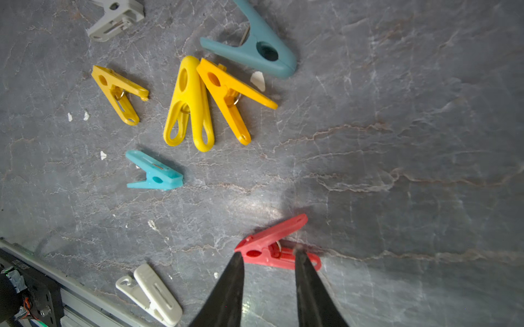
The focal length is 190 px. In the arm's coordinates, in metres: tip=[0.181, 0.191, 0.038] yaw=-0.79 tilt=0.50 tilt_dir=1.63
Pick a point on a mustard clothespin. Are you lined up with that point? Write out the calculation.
Mustard clothespin: at (190, 94)
Spot straight below the gripper: (279, 242)
Gap right in the image ≈ -0.060 m
Gap up in the image ≈ 0.085 m
Image right, in the arm's axes = (cos(yaw), sin(yaw)) = (cos(-0.79), sin(-0.79)) = (0.704, -0.710)
Image up, in the arm's axes = (-sin(yaw), cos(yaw)) = (0.710, 0.704)
Move = gap right × image right + gap up × image up = -0.060 × (0.704, -0.710) + 0.085 × (0.710, 0.704) = (0.018, 0.102) m
Goal = tip + move = (0.181, 0.191) + (0.018, 0.102) = (0.199, 0.293) m
Length of the move = √(0.018² + 0.102²) = 0.104 m
Lined up (within 0.02 m)? 0.104 ≥ 0.02, so no
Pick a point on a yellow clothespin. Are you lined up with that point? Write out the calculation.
Yellow clothespin: at (113, 84)
Spot straight below the gripper: (279, 242)
Gap right in the image ≈ -0.138 m
Gap up in the image ≈ 0.096 m
Image right, in the arm's axes = (cos(yaw), sin(yaw)) = (cos(-0.79), sin(-0.79)) = (0.704, -0.710)
Image up, in the arm's axes = (-sin(yaw), cos(yaw)) = (0.710, 0.704)
Move = gap right × image right + gap up × image up = -0.138 × (0.704, -0.710) + 0.096 × (0.710, 0.704) = (-0.029, 0.166) m
Goal = tip + move = (0.181, 0.191) + (-0.029, 0.166) = (0.152, 0.357) m
Length of the move = √((-0.029)² + 0.166²) = 0.169 m
Lined up (within 0.02 m)? 0.169 ≥ 0.02, so no
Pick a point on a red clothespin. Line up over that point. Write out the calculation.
Red clothespin: at (261, 249)
Spot straight below the gripper: (279, 242)
Gap right in the image ≈ -0.011 m
Gap up in the image ≈ -0.007 m
Image right, in the arm's axes = (cos(yaw), sin(yaw)) = (cos(-0.79), sin(-0.79)) = (0.704, -0.710)
Image up, in the arm's axes = (-sin(yaw), cos(yaw)) = (0.710, 0.704)
Move = gap right × image right + gap up × image up = -0.011 × (0.704, -0.710) + (-0.007) × (0.710, 0.704) = (-0.013, 0.003) m
Goal = tip + move = (0.181, 0.191) + (-0.013, 0.003) = (0.168, 0.194) m
Length of the move = √((-0.013)² + 0.003²) = 0.013 m
Already lined up (within 0.02 m)? 0.013 < 0.02, so yes
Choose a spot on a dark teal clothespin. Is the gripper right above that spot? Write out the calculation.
Dark teal clothespin: at (264, 53)
Spot straight below the gripper: (279, 242)
Gap right in the image ≈ -0.010 m
Gap up in the image ≈ 0.102 m
Image right, in the arm's axes = (cos(yaw), sin(yaw)) = (cos(-0.79), sin(-0.79)) = (0.704, -0.710)
Image up, in the arm's axes = (-sin(yaw), cos(yaw)) = (0.710, 0.704)
Move = gap right × image right + gap up × image up = -0.010 × (0.704, -0.710) + 0.102 × (0.710, 0.704) = (0.065, 0.079) m
Goal = tip + move = (0.181, 0.191) + (0.065, 0.079) = (0.246, 0.270) m
Length of the move = √(0.065² + 0.079²) = 0.102 m
Lined up (within 0.02 m)? 0.102 ≥ 0.02, so no
